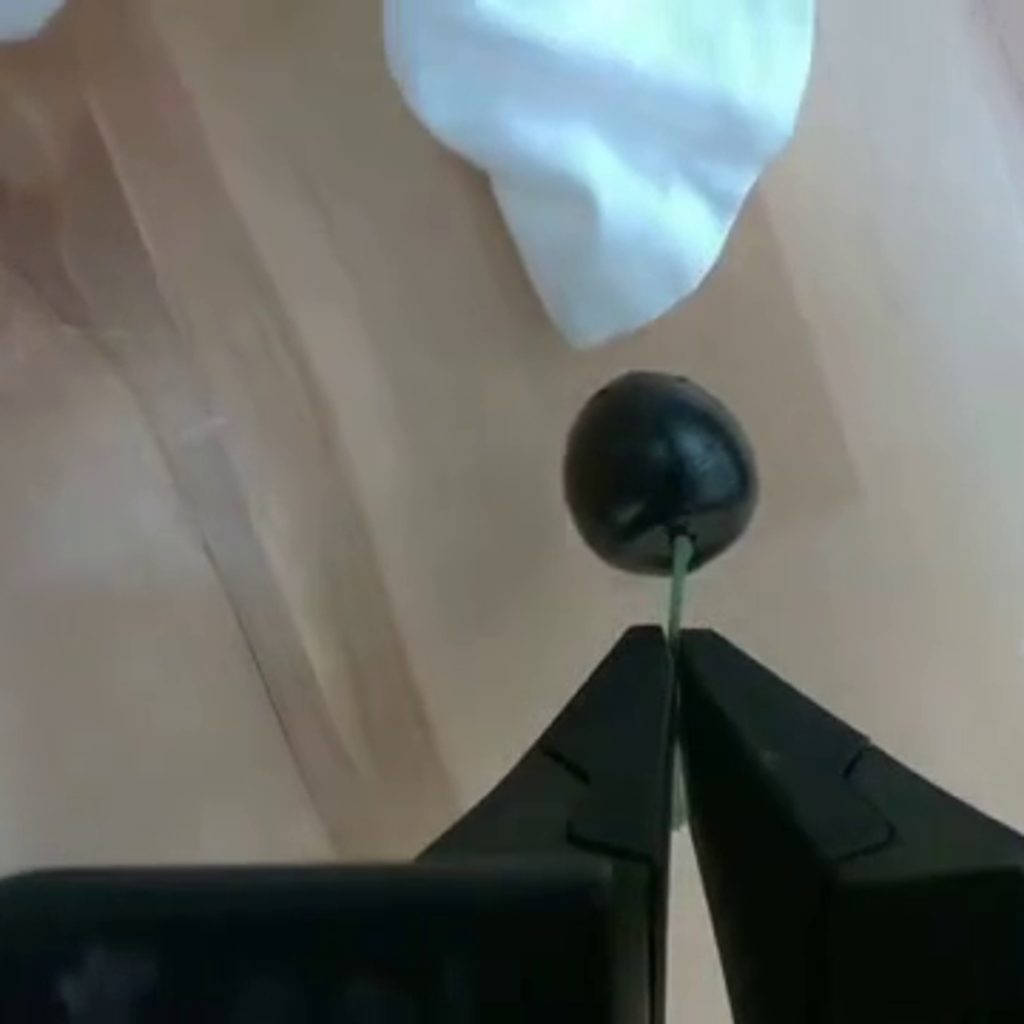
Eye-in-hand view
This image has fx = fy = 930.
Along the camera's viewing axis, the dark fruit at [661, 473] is 11.6 cm out.
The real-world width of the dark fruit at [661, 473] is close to 2.5 cm.
